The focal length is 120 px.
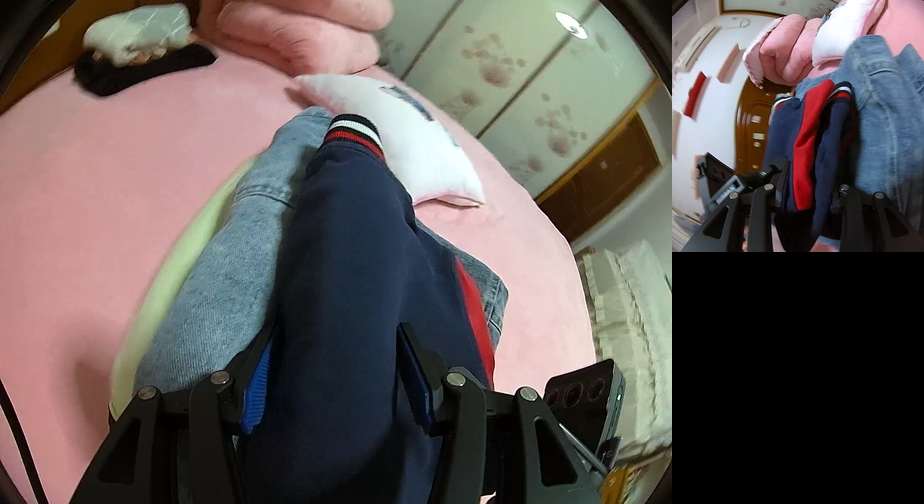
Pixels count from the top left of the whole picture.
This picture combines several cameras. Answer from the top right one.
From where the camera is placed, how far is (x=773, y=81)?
1052mm

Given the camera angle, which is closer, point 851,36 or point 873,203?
point 873,203

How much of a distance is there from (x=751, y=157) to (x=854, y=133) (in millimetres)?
1025

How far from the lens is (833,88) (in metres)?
0.112

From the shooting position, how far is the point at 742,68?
44.32 inches

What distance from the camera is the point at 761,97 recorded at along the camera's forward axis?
106.6 centimetres

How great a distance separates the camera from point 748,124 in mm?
1009

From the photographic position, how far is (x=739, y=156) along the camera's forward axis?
952mm

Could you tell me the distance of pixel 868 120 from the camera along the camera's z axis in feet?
0.325

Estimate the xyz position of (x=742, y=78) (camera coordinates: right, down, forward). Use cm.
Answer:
(-60.4, -51.7, 111.6)

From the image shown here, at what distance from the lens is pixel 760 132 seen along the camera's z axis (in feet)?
3.371

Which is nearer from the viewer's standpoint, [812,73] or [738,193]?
[738,193]

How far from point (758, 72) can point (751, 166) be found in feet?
2.625

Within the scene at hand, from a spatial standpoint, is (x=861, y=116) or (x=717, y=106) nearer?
(x=861, y=116)

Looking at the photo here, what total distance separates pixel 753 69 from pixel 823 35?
629 mm

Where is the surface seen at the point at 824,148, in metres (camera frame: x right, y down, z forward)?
(0.020, 0.017, 0.088)

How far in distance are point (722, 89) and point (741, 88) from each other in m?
0.234
